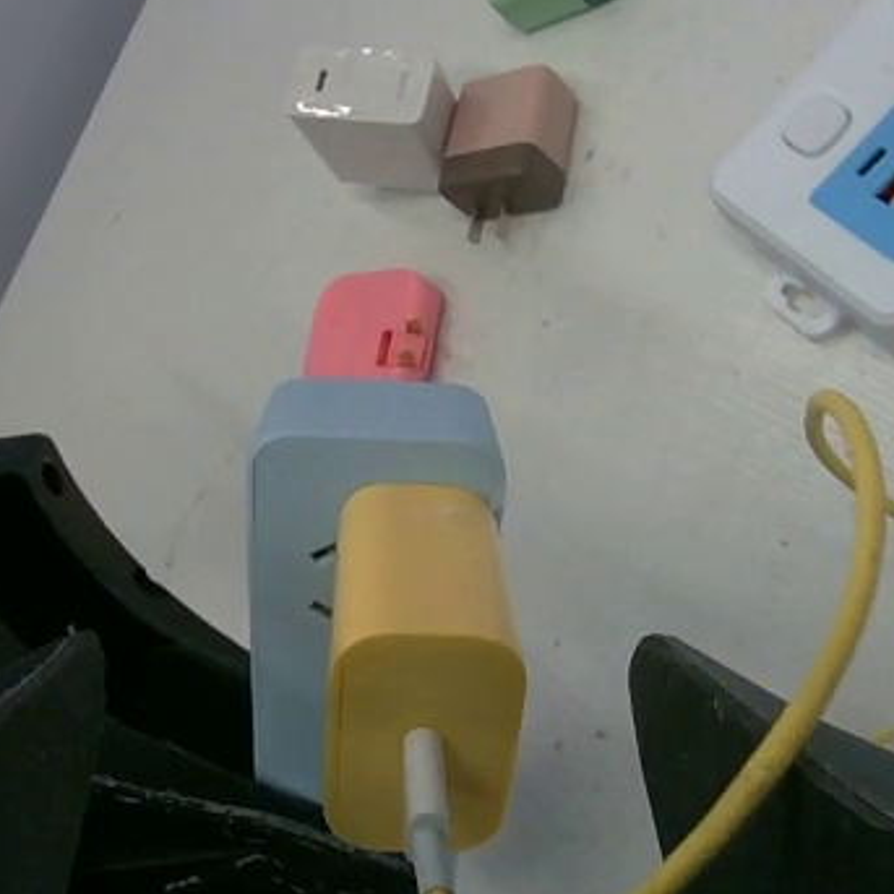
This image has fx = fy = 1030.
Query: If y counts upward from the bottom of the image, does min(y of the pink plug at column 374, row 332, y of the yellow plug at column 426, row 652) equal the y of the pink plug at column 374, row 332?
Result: no
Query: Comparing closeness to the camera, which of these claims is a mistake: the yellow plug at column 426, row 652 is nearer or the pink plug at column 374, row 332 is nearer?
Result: the pink plug is nearer
